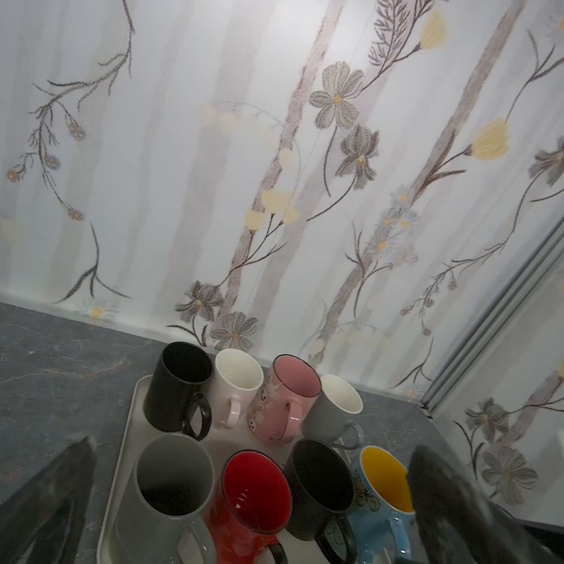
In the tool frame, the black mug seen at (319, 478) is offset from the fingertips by 0.10 meters right, 0.34 meters down and 0.21 meters forward.
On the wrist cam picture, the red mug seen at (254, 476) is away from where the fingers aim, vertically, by 0.30 meters down.
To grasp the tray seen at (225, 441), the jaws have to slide left.
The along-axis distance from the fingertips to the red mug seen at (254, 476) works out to 0.19 meters.
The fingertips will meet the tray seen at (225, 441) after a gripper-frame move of 0.03 meters left, 0.35 meters down and 0.27 meters forward.
